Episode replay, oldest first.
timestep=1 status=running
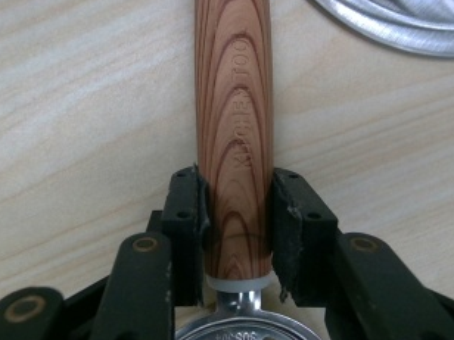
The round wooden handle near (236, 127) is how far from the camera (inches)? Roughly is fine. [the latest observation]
4 in
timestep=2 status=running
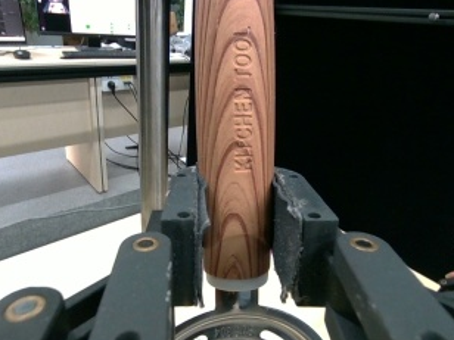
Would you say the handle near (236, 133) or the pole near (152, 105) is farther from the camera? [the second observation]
The pole
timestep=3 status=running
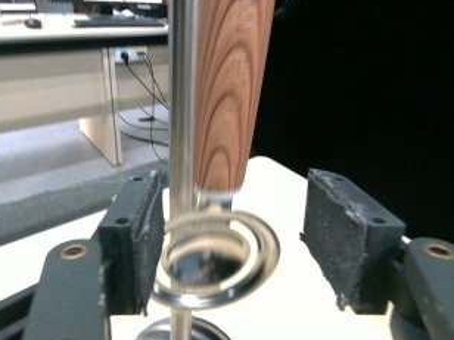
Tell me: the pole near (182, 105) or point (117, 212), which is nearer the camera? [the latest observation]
Point (117, 212)
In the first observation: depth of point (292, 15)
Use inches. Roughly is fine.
4 in
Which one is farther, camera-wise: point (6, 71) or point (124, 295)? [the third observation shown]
Point (6, 71)
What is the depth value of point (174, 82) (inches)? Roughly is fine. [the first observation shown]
4 in
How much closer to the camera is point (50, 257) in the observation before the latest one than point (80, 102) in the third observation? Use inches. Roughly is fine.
45 in
